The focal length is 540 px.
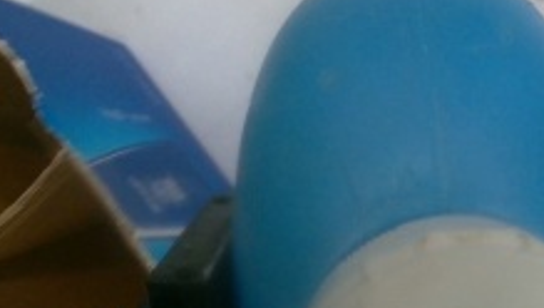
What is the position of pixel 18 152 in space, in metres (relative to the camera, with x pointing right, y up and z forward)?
(-0.169, -0.001, 0.397)

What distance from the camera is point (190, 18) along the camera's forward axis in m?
0.401

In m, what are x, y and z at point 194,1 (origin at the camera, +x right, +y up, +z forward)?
(-0.051, 0.105, 0.400)

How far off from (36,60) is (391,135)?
0.797ft

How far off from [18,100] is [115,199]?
19.1 centimetres

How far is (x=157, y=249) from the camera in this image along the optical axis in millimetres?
247

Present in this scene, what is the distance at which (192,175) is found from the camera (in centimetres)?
34.7

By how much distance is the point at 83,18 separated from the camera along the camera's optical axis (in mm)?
420

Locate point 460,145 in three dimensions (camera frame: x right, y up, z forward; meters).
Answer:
(0.025, 0.001, 0.070)

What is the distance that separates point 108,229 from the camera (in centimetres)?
39.0

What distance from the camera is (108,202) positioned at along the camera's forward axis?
0.801ft

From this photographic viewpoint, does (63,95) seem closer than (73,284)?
Yes

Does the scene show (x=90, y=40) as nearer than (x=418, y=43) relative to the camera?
No

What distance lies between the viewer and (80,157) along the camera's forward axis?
0.818 feet

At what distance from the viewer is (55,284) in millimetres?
331

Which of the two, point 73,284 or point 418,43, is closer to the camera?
point 418,43

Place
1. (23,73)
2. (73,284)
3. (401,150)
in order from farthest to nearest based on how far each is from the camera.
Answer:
(73,284), (23,73), (401,150)

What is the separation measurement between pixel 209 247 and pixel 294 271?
0.018 m

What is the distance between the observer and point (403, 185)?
0.069m

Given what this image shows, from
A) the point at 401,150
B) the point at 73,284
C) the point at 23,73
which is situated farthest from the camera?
the point at 73,284

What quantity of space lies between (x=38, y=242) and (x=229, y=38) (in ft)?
0.593

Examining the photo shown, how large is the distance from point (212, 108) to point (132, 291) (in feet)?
0.454

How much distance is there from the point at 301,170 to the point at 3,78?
1.108 ft
